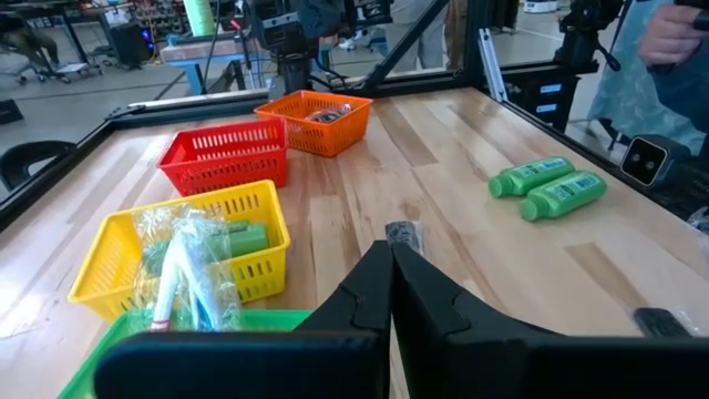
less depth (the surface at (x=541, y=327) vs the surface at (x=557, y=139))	the surface at (x=541, y=327)
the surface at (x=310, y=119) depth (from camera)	21.4 in
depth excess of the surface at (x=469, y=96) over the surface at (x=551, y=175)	12.1 in
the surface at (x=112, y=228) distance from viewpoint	12.6 in
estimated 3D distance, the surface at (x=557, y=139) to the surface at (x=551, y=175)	6.1 in
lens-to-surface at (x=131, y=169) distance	21.5 in
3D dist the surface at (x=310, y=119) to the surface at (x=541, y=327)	16.2 in
